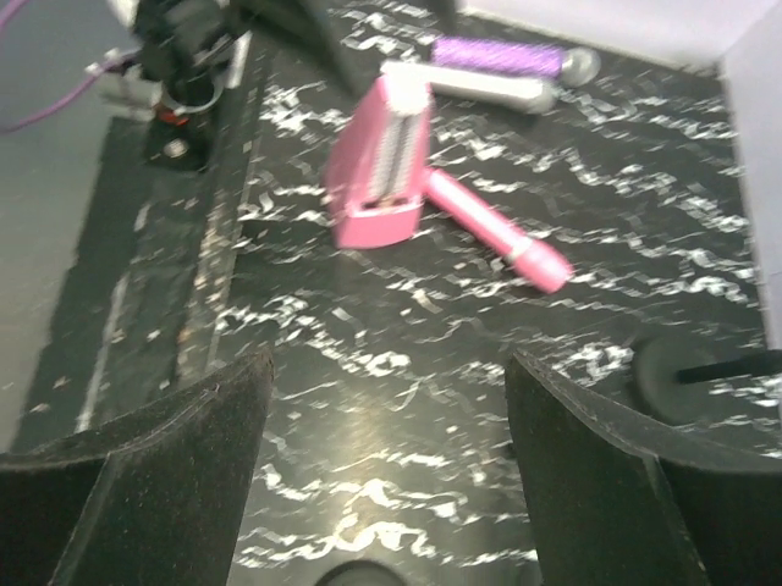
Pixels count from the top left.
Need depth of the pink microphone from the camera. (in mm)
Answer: Approximately 554 mm.
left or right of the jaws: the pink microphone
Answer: I'd say right.
